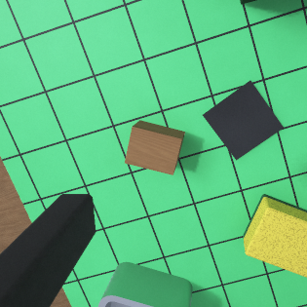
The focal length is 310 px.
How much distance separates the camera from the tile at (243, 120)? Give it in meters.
0.312 meters
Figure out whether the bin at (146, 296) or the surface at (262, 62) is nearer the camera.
The surface at (262, 62)
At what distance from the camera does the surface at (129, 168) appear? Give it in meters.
0.356 meters
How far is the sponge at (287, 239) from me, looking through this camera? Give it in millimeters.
307 millimeters
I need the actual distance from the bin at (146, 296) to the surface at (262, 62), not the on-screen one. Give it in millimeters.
272 millimeters
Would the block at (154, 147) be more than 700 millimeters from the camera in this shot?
No
